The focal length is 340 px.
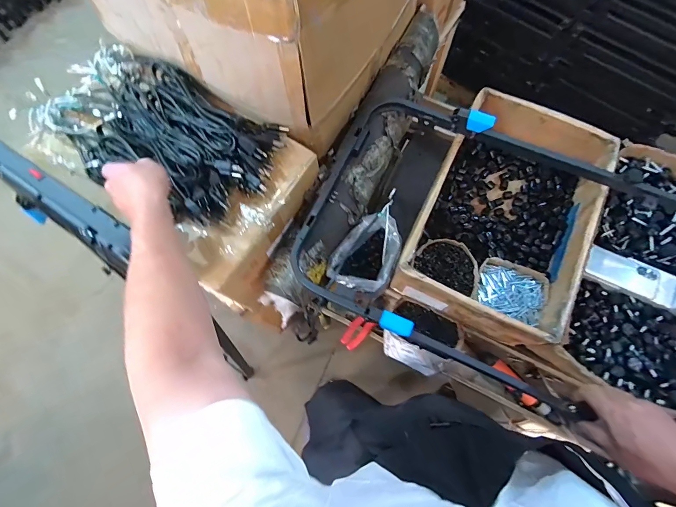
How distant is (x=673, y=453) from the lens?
0.418 meters

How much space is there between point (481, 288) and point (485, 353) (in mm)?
178

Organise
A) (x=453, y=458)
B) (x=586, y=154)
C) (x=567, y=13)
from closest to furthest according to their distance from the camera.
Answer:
1. (x=453, y=458)
2. (x=586, y=154)
3. (x=567, y=13)

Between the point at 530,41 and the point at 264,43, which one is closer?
the point at 264,43

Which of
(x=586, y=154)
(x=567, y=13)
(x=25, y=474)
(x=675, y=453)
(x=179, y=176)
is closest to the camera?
(x=675, y=453)

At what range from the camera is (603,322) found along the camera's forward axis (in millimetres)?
772

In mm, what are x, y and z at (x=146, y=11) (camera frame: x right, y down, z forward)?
(-354, -449, 628)

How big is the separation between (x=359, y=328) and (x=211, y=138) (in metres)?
0.552

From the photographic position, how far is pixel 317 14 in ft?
1.700

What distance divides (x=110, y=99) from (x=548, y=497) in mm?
987

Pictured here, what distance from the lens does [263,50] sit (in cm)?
55.7

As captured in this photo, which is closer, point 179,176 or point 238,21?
point 238,21

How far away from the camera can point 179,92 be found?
696mm

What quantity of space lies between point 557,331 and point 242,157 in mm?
703

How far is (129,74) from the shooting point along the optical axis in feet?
2.532

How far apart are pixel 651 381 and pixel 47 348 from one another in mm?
2111

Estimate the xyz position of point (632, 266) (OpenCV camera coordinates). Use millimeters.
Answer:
(686, 29, 790)

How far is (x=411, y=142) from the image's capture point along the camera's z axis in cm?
104.2

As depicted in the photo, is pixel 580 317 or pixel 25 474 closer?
pixel 580 317

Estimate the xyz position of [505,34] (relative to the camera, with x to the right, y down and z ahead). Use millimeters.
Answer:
(740, -967, 1501)

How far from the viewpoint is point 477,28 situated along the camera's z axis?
1.579 meters

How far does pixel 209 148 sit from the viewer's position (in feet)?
2.174

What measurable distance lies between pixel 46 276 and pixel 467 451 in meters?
1.966
